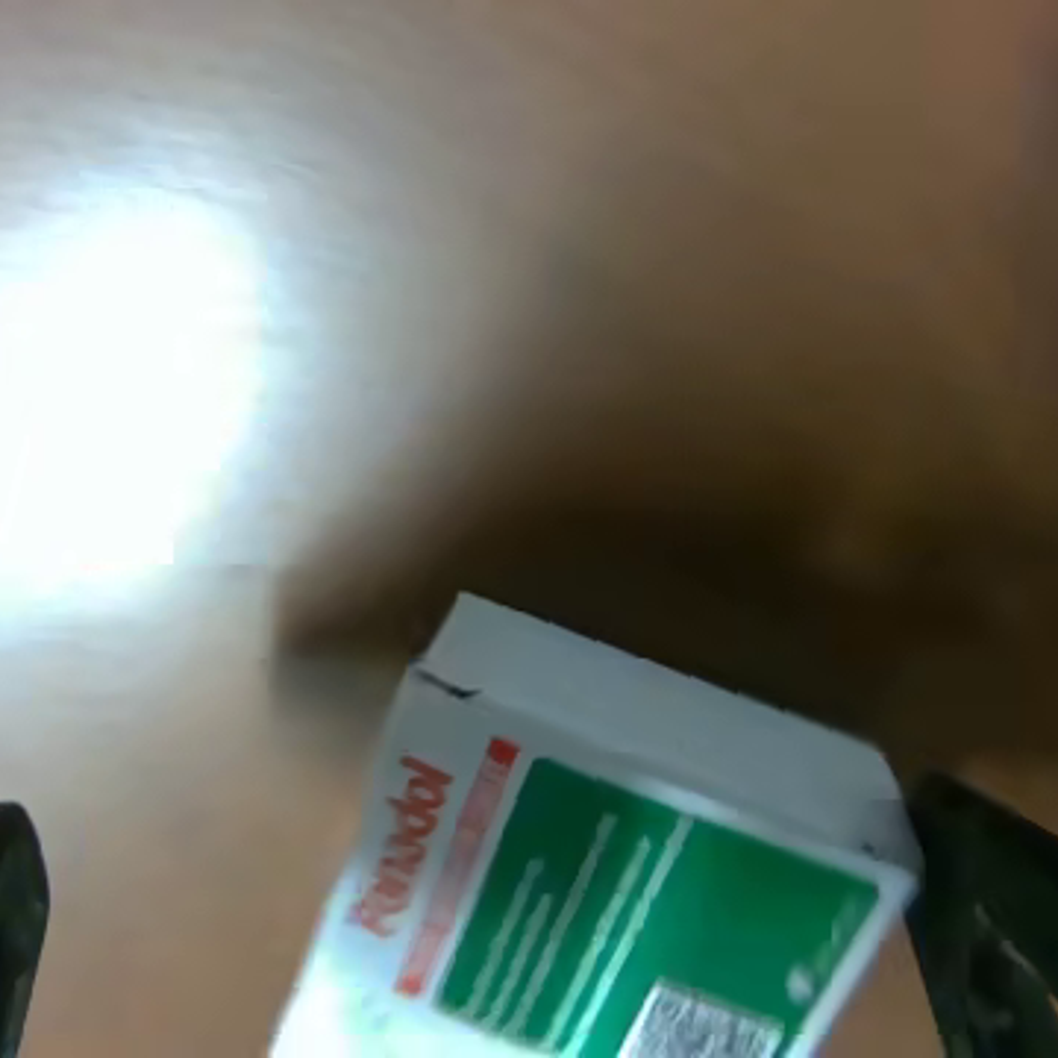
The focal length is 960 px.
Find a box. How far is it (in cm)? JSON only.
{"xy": [621, 894], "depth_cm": 8.9}
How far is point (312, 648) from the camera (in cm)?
12.0
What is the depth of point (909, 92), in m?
0.09
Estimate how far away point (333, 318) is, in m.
0.10
